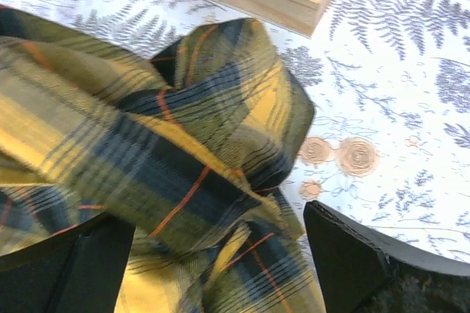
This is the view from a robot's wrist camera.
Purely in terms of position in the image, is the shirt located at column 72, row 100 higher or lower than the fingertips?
higher
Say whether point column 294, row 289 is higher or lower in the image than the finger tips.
lower
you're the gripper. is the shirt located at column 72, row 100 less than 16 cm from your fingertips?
yep
